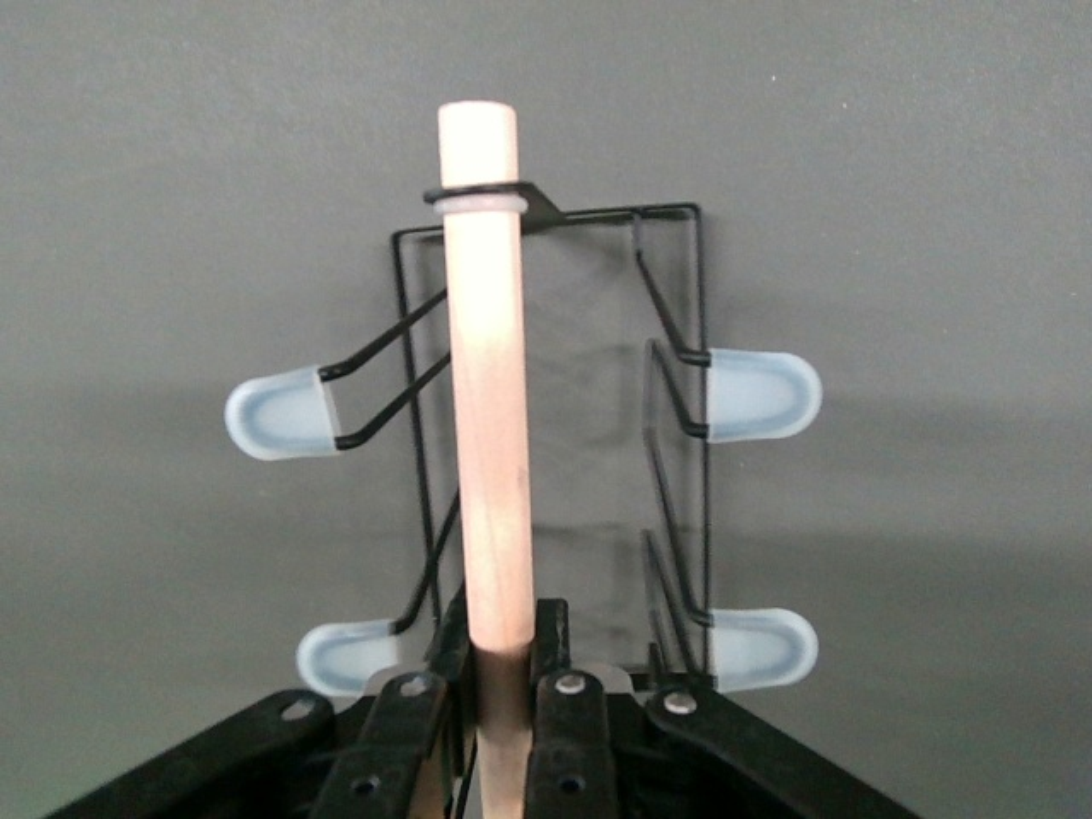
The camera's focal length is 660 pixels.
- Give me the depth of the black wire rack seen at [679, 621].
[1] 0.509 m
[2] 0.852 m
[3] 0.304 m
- 3
